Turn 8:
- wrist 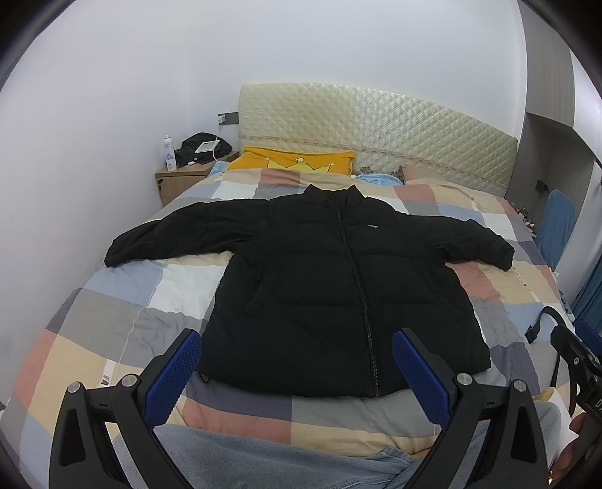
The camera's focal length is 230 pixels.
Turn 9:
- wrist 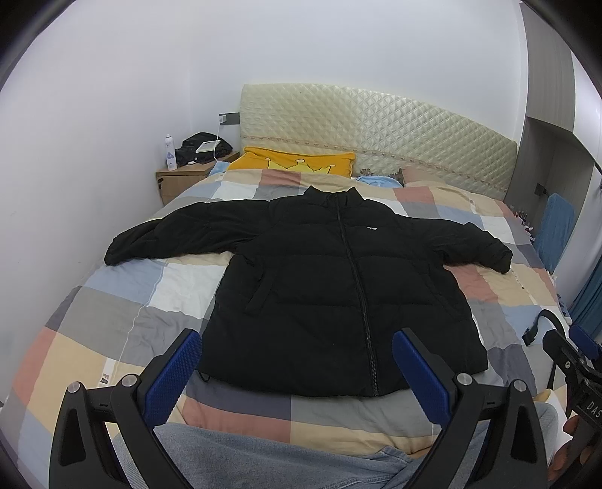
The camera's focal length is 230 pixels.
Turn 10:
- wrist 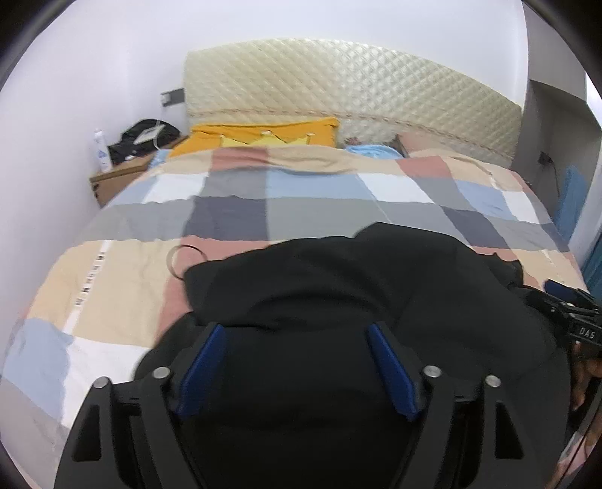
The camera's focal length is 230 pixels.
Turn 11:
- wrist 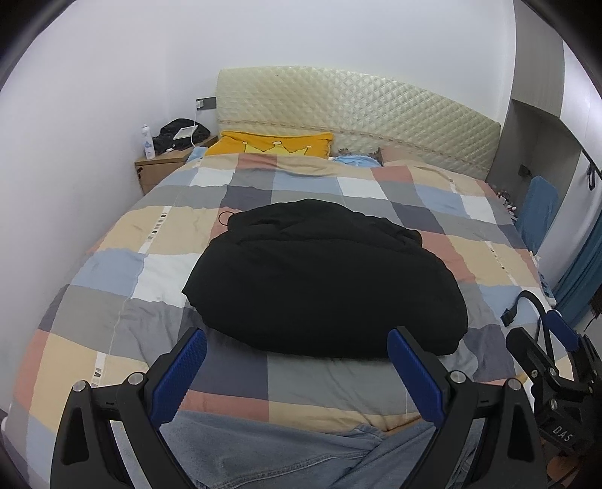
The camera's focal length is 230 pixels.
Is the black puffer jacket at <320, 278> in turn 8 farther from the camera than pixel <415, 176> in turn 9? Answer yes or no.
No.
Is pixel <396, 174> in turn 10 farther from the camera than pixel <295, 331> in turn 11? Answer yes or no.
Yes.
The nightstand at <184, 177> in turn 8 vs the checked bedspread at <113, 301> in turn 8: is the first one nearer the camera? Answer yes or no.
No.
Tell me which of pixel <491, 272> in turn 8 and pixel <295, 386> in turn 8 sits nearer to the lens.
pixel <295, 386> in turn 8
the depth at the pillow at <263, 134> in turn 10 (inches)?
29.1
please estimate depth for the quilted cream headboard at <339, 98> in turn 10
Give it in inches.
31.0
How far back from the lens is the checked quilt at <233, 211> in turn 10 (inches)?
18.8
